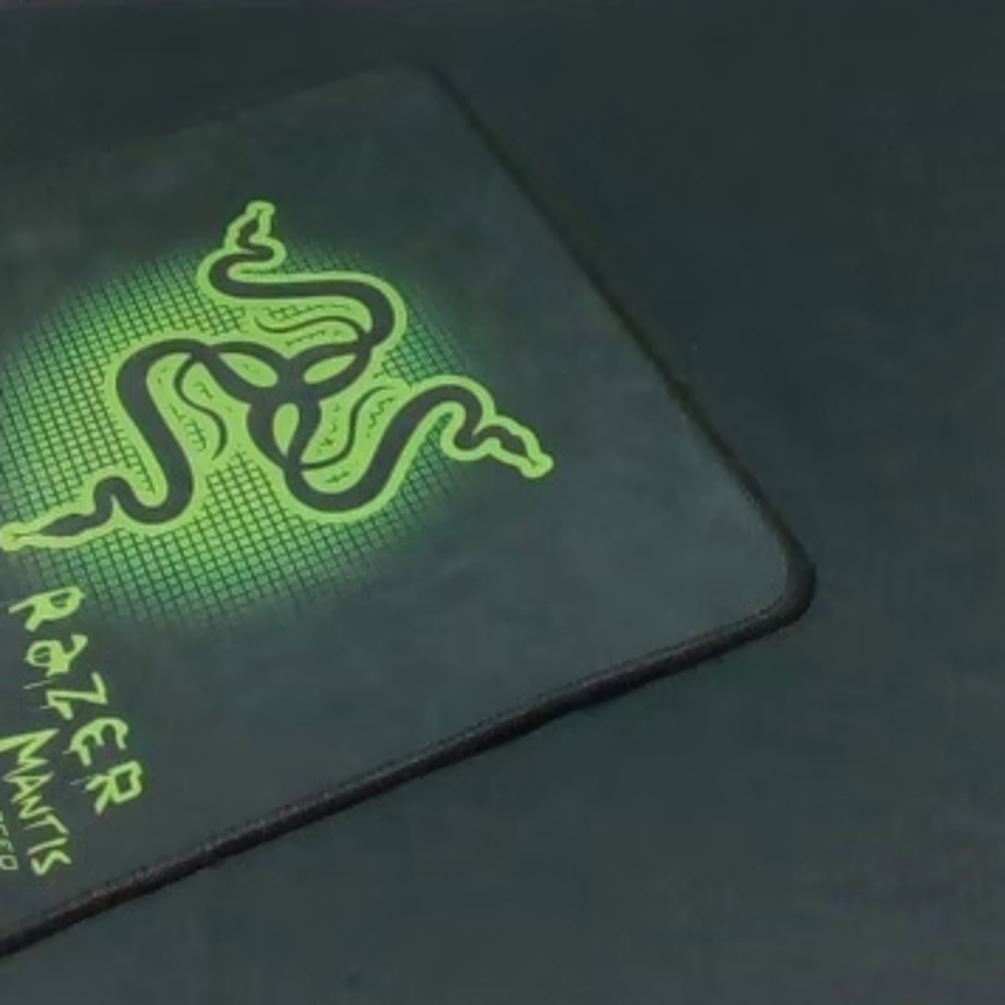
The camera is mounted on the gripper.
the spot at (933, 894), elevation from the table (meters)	0.000
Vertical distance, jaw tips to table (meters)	0.260
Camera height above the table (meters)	0.369
